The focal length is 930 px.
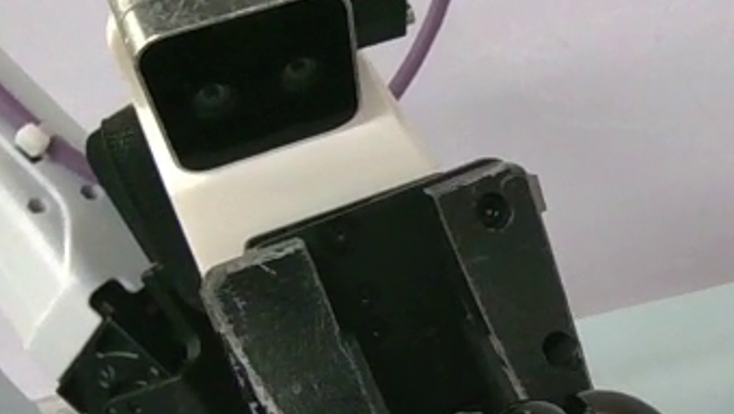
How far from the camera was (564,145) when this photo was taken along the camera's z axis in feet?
2.48

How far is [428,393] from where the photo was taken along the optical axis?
0.601ft

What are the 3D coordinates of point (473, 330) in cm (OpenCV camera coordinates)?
(2.2, 2.5, 18.7)

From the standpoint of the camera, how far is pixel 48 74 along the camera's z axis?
0.75m

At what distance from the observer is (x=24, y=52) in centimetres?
74.2

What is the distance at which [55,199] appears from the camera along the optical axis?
1.077 ft

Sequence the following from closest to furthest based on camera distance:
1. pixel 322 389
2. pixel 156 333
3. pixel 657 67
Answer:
pixel 322 389
pixel 156 333
pixel 657 67

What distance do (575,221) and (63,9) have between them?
418mm

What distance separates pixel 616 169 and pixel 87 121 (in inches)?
16.27

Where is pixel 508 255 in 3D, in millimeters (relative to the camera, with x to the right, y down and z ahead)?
(29, 10, 190)

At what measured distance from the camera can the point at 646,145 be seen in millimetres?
753

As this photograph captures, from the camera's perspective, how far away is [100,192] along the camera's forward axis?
1.089 feet

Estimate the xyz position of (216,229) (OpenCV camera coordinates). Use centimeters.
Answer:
(-3.1, 0.5, 20.8)

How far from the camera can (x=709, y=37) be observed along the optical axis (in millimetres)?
719

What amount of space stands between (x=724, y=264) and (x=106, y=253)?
618mm

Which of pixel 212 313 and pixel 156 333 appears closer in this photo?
pixel 212 313

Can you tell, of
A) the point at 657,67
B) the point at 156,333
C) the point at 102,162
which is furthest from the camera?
the point at 657,67

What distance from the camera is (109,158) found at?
0.932 ft

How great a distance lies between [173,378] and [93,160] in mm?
70

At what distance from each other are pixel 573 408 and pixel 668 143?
2.057 ft

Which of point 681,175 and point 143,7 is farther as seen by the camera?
point 681,175

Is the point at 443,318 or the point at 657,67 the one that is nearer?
the point at 443,318

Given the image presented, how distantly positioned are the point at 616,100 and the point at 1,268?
529 mm
